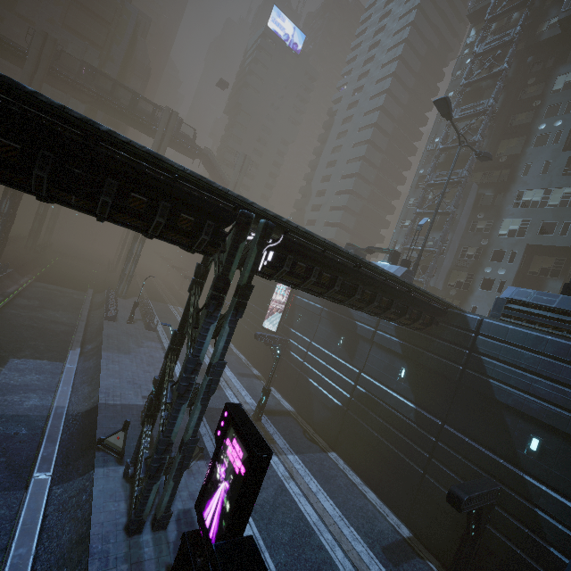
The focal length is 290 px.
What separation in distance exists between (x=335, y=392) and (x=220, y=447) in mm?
14515

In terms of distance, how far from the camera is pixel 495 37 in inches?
1266

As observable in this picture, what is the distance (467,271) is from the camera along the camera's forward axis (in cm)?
3011

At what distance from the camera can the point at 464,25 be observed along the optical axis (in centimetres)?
6044

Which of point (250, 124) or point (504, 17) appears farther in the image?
point (250, 124)

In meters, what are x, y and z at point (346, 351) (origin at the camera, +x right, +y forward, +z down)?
(4.70, 21.97, 5.11)

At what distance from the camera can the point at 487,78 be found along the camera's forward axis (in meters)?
31.9

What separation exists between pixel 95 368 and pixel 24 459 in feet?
27.6

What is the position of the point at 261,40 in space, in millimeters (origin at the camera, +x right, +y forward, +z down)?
(-5450, 65812, -56455)

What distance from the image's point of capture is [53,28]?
45.7 m

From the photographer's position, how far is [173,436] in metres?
10.0

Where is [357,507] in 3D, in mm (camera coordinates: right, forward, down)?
(3905, 15523, 12055)

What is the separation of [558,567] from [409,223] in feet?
109

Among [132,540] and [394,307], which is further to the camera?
[394,307]

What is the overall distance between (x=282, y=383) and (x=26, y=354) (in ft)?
65.3

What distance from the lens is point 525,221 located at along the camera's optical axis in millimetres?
27234

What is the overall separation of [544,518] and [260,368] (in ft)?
76.1

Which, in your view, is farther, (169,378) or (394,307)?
(394,307)

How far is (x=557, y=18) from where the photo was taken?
28.6 metres

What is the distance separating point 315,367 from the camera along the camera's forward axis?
23875 mm

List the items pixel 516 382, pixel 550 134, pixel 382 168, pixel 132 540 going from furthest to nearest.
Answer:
pixel 382 168 > pixel 550 134 > pixel 516 382 > pixel 132 540

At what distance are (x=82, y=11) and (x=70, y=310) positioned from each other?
2147 inches

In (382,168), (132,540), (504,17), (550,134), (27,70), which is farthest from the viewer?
(382,168)
